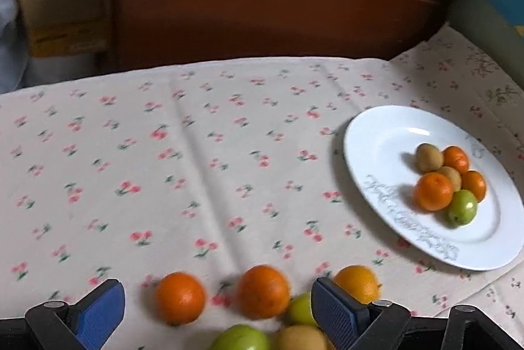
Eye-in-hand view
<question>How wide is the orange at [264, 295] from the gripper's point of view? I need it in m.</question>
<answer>0.031</answer>
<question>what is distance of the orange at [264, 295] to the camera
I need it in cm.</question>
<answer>20.9</answer>
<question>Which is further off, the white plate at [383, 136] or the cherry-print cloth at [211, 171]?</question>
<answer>white plate</answer>
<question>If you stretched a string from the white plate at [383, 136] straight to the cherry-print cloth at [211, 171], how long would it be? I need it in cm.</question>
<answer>17.9</answer>
